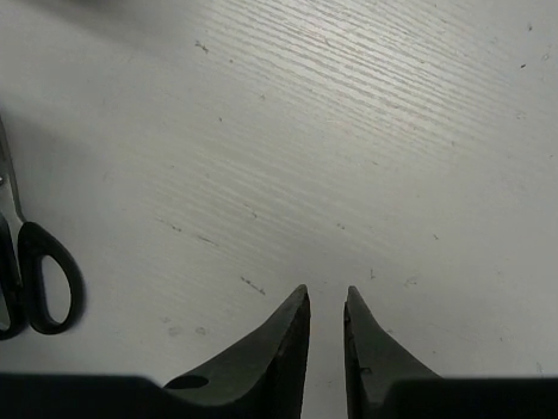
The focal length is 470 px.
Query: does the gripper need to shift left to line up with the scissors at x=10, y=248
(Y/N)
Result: Y
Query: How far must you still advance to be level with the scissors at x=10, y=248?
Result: 75 mm
